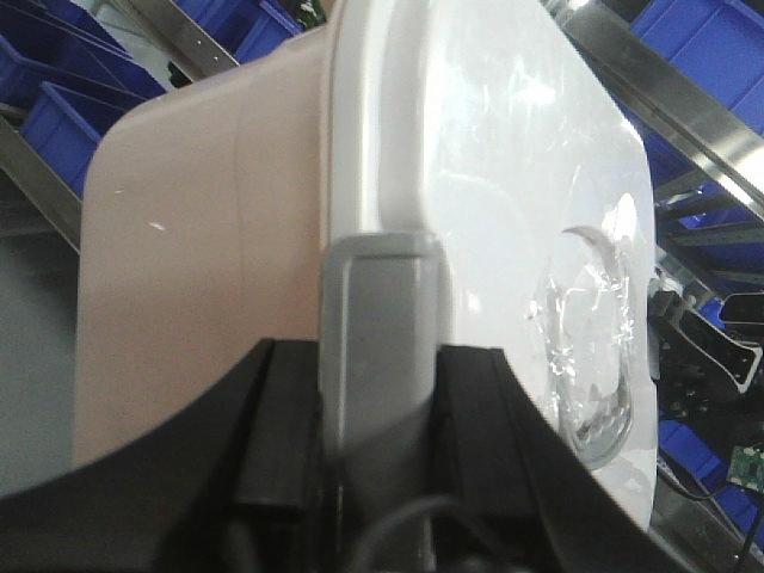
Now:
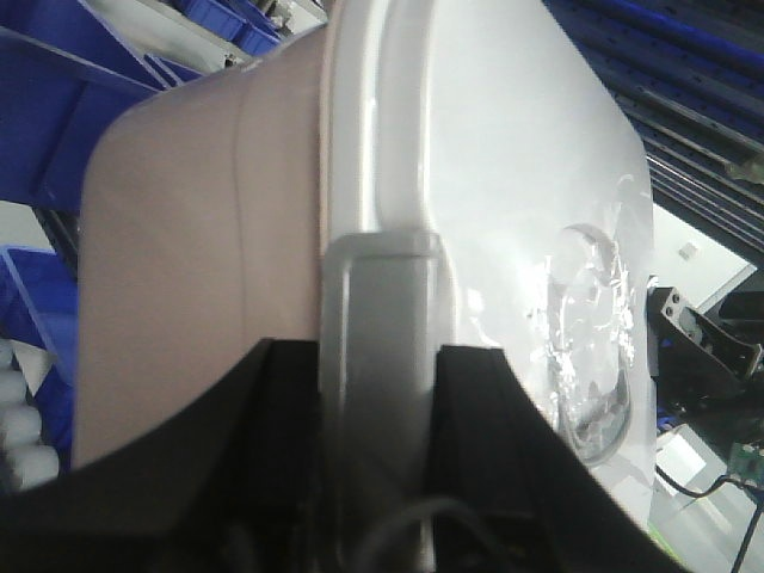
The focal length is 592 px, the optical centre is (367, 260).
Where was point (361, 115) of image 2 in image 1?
[361, 114]
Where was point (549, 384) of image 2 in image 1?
[549, 386]
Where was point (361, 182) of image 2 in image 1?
[361, 182]
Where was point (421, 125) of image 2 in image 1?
[422, 125]
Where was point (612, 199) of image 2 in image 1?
[614, 201]
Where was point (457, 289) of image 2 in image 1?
[458, 291]
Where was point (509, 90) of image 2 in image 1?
[510, 90]
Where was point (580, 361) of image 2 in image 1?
[581, 363]
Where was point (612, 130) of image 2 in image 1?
[614, 132]
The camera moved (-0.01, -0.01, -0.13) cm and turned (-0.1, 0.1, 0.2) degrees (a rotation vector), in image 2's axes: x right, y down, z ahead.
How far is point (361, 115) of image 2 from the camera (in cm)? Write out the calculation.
Same point in image 1: (361, 114)
Lens distortion: small
Corrected for the turn = (361, 114) rotated by (0.1, -0.1, -0.2) degrees = (359, 113)
Parallax in x = 359 - 361 = -2 px, too small to triangulate
Estimated depth ~ 11.5 cm
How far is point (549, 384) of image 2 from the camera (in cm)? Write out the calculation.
Same point in image 1: (549, 386)
Lens distortion: small
Corrected for the turn = (549, 386) rotated by (0.1, -0.1, -0.2) degrees = (548, 384)
Parallax in x = 548 - 549 = -1 px, too small to triangulate
Estimated depth ~ 18.2 cm
